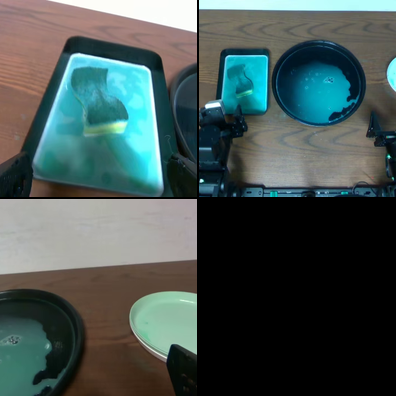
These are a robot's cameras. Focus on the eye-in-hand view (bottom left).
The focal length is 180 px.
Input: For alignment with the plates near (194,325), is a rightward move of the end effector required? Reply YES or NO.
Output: YES
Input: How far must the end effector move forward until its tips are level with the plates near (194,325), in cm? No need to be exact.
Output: The gripper's remaining advance to be level with the plates near (194,325) is 20 cm.
